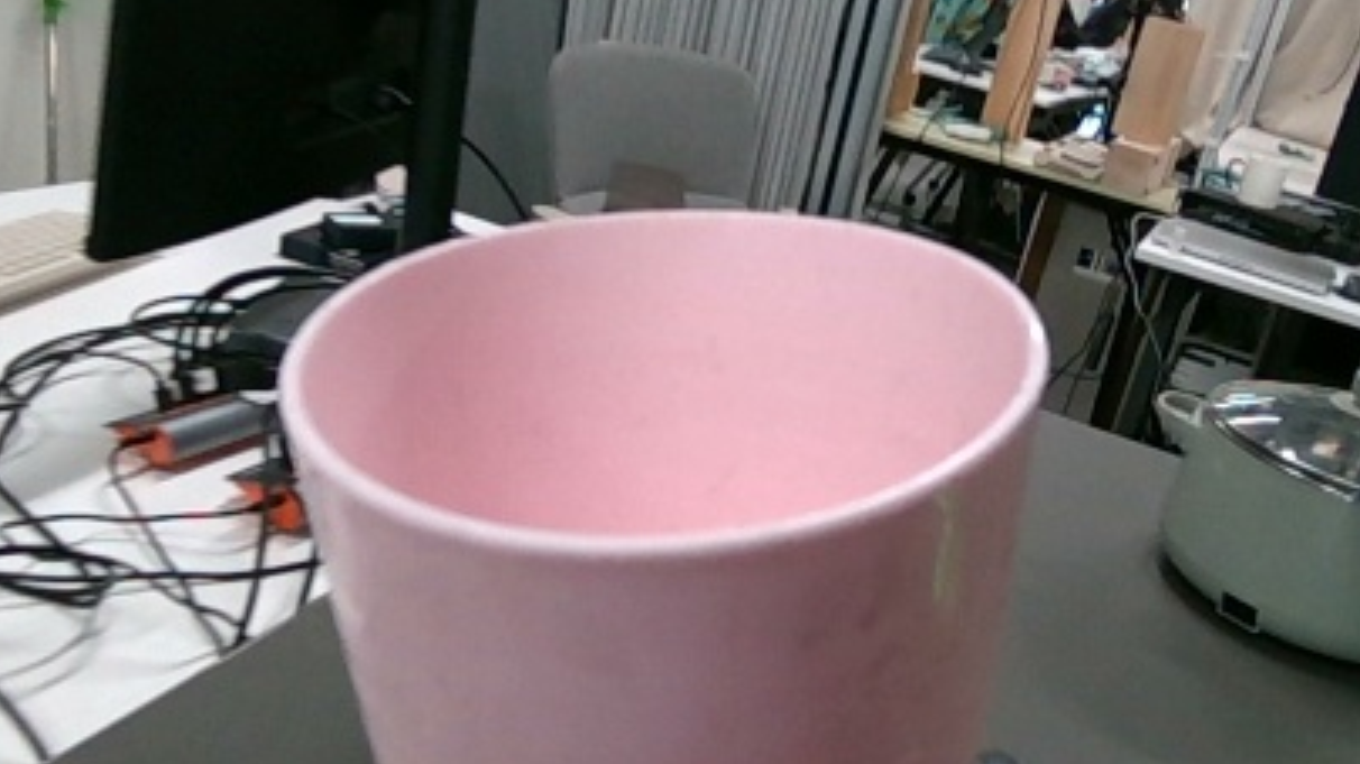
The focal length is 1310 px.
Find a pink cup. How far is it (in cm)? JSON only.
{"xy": [661, 482], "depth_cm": 15.8}
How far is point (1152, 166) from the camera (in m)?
2.647
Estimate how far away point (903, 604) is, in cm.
9.9
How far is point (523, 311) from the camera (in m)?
0.146
